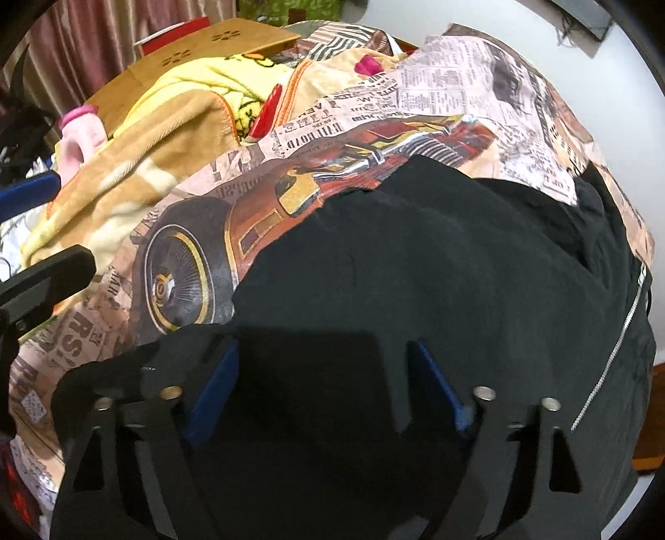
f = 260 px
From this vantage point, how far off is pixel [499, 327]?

12.0cm

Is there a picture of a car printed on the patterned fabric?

Yes, there is.

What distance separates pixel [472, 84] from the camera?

24.0cm

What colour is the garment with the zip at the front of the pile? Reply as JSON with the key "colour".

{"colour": "black"}

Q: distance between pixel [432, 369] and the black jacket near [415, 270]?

6.0cm

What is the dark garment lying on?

Newspaper-print fabric, like bedding.

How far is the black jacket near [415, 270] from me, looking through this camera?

13.5cm

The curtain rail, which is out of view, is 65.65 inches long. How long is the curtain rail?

The curtain rail is 65.65 inches long.

